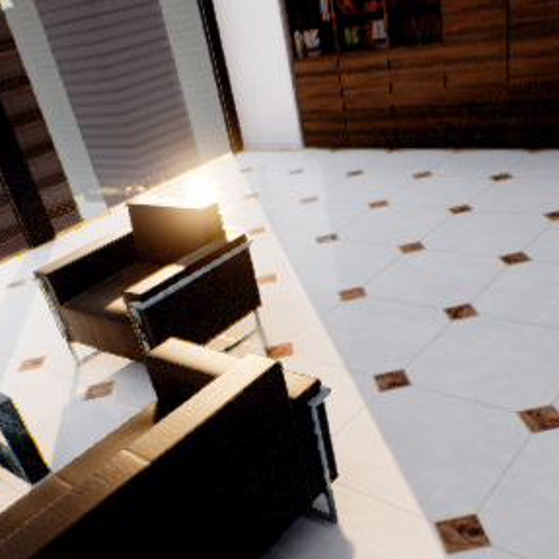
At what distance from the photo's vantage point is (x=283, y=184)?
669cm

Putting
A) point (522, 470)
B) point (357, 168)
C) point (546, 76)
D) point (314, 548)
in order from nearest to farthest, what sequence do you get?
point (314, 548) → point (522, 470) → point (546, 76) → point (357, 168)

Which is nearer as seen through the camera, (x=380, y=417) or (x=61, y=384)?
(x=380, y=417)

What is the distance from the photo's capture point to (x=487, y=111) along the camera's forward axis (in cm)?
619

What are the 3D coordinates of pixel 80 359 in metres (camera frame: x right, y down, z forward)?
(-1.26, 0.53, 3.97)

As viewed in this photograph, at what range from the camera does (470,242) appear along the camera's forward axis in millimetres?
4441

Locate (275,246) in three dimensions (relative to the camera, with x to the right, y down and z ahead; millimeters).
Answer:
(-23, -221, 5120)

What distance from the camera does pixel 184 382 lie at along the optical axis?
2368 mm

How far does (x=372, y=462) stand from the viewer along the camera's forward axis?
100 inches

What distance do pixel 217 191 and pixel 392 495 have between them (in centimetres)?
501

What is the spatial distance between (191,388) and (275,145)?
19.8 ft

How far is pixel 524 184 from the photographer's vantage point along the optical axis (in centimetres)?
529

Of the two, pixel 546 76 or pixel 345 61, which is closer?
pixel 546 76

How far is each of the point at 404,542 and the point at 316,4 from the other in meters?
6.53

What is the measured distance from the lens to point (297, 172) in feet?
22.9

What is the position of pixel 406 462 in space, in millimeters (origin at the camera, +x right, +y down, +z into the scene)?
(535, 773, 2509)

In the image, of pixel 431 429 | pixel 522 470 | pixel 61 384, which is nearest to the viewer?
pixel 522 470

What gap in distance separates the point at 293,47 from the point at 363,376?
5116mm

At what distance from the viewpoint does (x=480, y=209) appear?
498cm

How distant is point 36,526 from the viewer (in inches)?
56.2

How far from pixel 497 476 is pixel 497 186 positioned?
352 centimetres

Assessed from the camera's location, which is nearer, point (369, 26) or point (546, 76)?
point (546, 76)

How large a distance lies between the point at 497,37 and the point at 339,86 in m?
1.76
